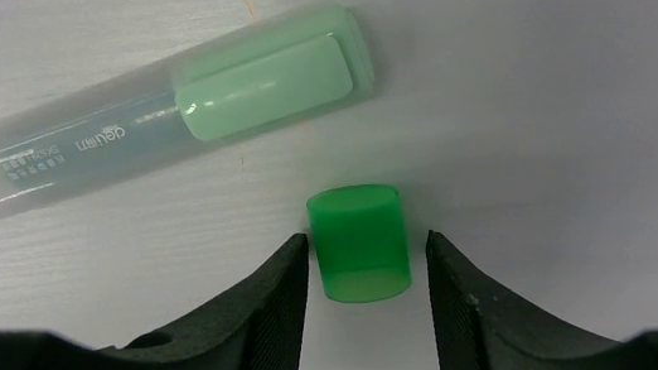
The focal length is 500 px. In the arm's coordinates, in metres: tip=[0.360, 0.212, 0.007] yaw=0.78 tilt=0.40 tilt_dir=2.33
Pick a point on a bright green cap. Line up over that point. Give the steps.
Bright green cap: pixel (356, 220)
Where the gripper would land: (365, 249)
Offset right in the image ~ -0.003 m
Offset up in the image ~ 0.017 m
Image right, in the arm's axes = (cos(yaw), sin(yaw)) = (cos(0.78), sin(0.78)) = (0.711, 0.703)
Image up, in the arm's axes = (-sin(yaw), cos(yaw)) = (-0.703, 0.711)
Move = offset right * image right + offset up * image up = -0.003 * (0.711, 0.703) + 0.017 * (-0.703, 0.711) = (-0.014, 0.010) m
Target = tip + move = (0.360, 0.212) + (-0.014, 0.010) = (0.346, 0.222) m
Distance to move = sqrt((-0.014)**2 + 0.010**2) = 0.017 m
Lined up before the move (within 0.02 m)? 0.017 < 0.02, so yes
